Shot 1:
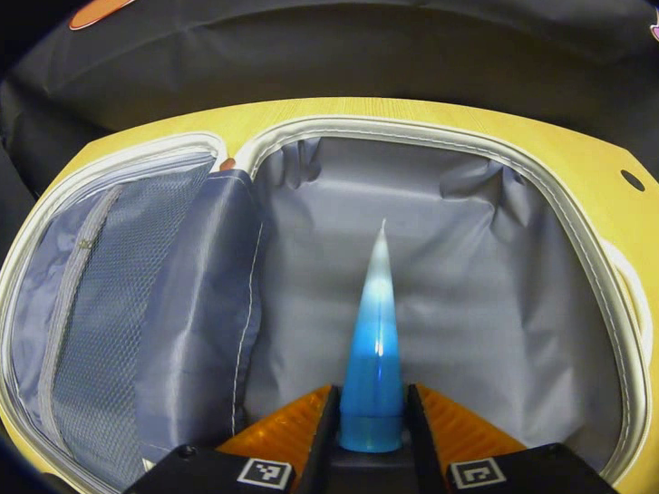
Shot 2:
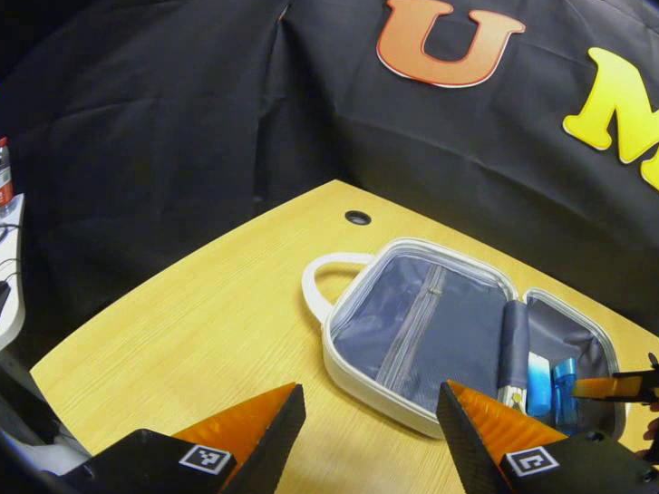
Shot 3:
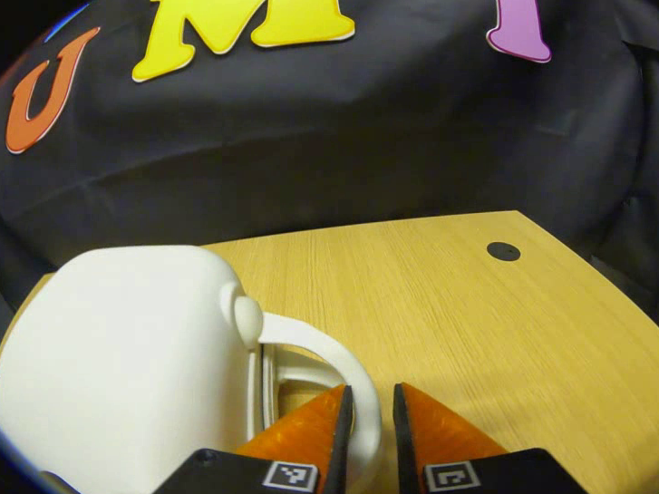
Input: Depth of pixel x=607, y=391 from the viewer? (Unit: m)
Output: 0.143 m.
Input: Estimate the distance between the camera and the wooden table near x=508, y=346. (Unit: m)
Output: 0.229 m.
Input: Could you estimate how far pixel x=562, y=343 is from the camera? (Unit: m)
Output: 0.214 m.
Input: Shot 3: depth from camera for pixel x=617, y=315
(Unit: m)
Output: 0.216 m.
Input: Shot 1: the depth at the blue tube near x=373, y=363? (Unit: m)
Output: 0.123 m.
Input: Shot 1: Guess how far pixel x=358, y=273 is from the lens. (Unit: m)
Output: 0.179 m.
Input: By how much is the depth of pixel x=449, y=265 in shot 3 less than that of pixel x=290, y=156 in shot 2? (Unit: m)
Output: 0.339 m.
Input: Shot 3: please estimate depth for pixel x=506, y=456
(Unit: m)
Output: 0.052 m.
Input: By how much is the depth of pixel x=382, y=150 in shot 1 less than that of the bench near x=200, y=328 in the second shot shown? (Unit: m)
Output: 0.112 m.
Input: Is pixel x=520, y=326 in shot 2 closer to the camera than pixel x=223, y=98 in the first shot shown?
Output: Yes.
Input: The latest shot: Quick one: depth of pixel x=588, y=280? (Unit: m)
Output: 0.284 m.
